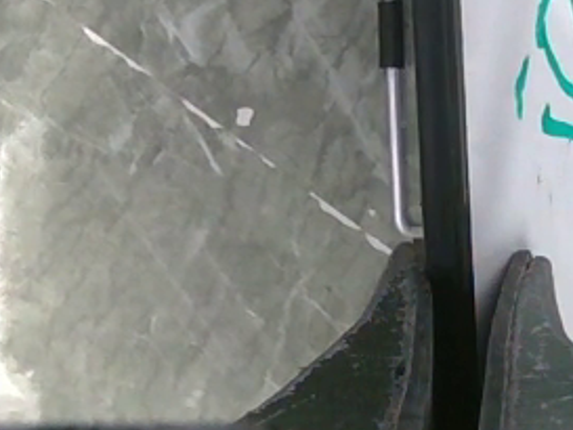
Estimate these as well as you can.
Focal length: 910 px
the point at x=320, y=103 camera distance ... 351mm.
the point at x=546, y=78 depth from viewpoint ... 149mm.
d(the point at x=53, y=282, the point at x=5, y=131) ... 54mm.
the point at x=351, y=294 observed depth ... 361mm.
line length the point at x=124, y=200 to the point at x=351, y=294 ... 90mm.
the point at x=5, y=131 camera range ... 334mm.
depth at the point at x=236, y=363 ... 356mm.
